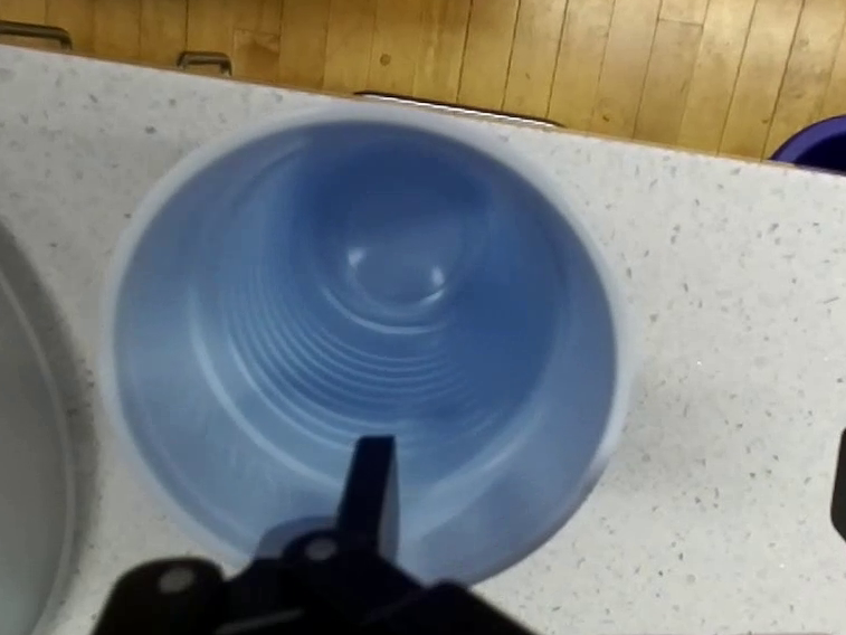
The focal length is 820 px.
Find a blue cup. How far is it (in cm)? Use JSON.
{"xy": [363, 290], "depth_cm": 23.1}
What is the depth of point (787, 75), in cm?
106.7
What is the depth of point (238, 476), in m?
0.175
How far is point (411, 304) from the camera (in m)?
0.234
